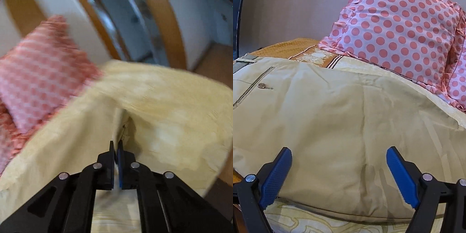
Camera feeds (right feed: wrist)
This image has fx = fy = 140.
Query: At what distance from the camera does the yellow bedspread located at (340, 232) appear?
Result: 0.083 metres.
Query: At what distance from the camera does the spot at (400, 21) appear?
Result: 0.379 metres.
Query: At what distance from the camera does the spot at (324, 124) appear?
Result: 0.154 metres.
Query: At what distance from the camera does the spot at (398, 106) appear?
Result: 0.251 metres.
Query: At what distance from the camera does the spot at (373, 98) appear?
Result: 0.234 metres.
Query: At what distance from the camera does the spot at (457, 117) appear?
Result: 0.368 metres.
